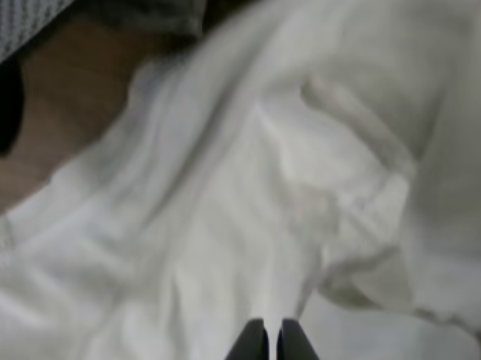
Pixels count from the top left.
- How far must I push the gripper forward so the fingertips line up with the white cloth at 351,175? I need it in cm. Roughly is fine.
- about 7 cm
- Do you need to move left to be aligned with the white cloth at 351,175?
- no
